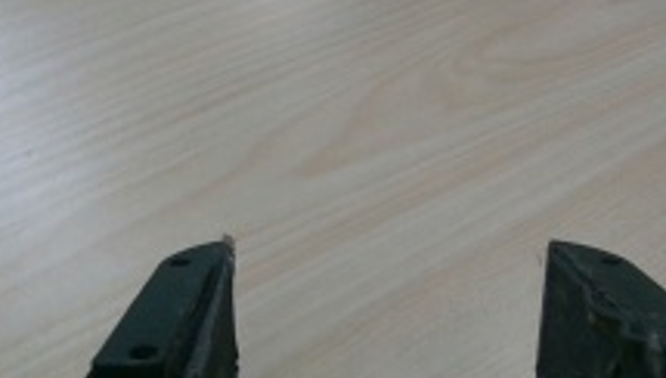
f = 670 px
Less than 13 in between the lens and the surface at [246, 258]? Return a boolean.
True
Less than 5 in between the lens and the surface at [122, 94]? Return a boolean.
False
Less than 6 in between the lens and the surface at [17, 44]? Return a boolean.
False
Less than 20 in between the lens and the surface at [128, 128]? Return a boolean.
True
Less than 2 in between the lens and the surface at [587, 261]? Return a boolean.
False
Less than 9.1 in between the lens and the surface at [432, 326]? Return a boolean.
True
